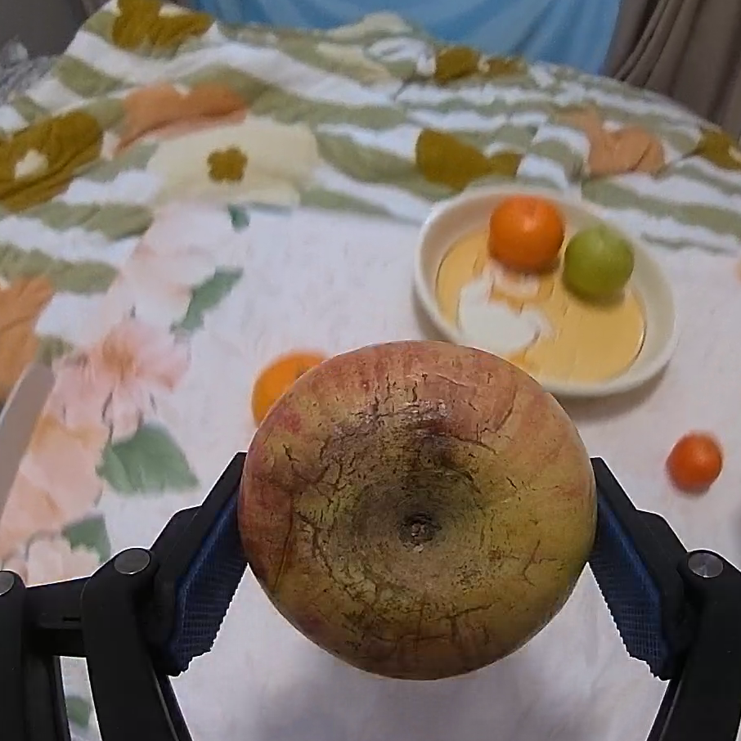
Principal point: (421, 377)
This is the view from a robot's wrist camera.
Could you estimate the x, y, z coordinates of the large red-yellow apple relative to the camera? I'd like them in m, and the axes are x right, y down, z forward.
-0.001, 0.027, 0.078
